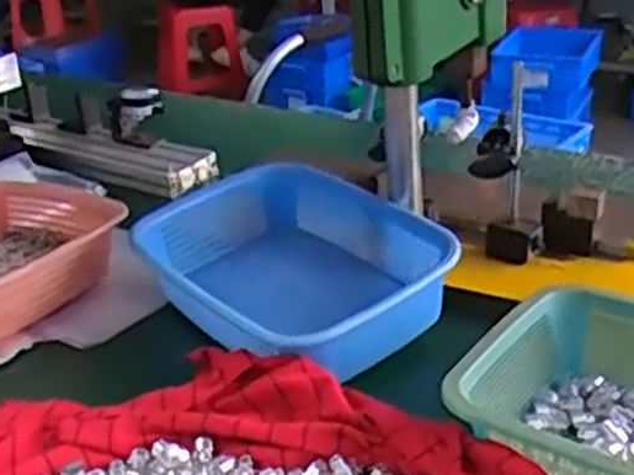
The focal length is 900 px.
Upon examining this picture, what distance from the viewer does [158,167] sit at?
1172 mm

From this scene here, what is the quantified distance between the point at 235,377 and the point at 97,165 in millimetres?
574

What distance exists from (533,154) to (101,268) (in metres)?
0.60

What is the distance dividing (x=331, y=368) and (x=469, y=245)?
9.91 inches

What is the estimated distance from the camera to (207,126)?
3.943 ft

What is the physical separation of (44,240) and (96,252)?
0.10 meters

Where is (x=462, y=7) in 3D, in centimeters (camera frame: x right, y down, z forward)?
(12.9, -20.4, 79.9)

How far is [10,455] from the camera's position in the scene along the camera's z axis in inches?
25.15

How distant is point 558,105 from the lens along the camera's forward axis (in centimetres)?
273.9

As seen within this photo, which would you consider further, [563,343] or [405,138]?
[405,138]

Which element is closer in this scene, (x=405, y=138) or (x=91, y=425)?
(x=91, y=425)

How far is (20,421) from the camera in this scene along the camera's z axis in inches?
26.66

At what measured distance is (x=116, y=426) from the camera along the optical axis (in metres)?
0.66

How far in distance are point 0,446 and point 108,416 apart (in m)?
0.08

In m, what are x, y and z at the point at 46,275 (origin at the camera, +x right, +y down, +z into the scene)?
(-0.244, 0.034, 0.805)

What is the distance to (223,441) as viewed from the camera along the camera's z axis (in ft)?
2.11

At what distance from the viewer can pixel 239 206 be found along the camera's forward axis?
908 mm

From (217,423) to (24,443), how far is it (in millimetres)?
143

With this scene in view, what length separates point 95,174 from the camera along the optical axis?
1175 millimetres

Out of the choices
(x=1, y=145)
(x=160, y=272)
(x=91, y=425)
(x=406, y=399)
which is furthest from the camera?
(x=1, y=145)

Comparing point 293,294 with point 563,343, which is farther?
point 293,294

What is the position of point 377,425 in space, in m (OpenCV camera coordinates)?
(0.042, 0.129, 0.619)

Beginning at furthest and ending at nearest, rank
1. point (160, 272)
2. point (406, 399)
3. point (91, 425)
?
point (160, 272) → point (406, 399) → point (91, 425)
